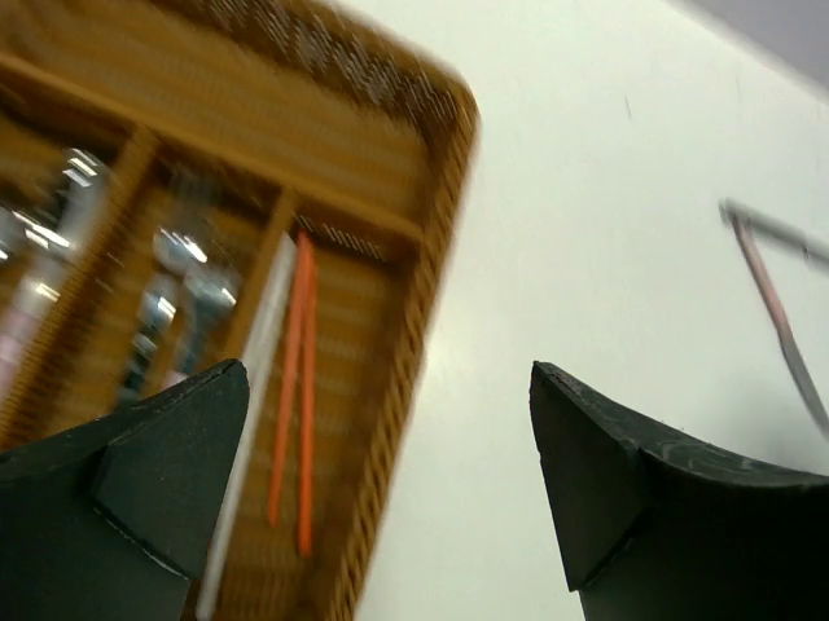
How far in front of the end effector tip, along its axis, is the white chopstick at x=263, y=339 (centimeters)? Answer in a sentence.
The along-axis distance from the fingertips to the white chopstick at x=263, y=339 works out to 11.1 centimeters.

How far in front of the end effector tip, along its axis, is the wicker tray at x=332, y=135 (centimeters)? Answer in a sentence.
The along-axis distance from the fingertips to the wicker tray at x=332, y=135 works out to 25.5 centimeters.

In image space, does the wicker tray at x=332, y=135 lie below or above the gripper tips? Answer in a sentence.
In the shot, the wicker tray at x=332, y=135 is above the gripper tips.

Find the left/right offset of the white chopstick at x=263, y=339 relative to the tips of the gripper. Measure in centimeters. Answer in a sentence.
To line the gripper up with the white chopstick at x=263, y=339, it needs to move 8.6 centimeters left.

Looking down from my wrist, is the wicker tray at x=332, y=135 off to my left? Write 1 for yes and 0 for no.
1

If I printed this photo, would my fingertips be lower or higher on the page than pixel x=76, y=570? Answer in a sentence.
The fingertips are higher in the photo.

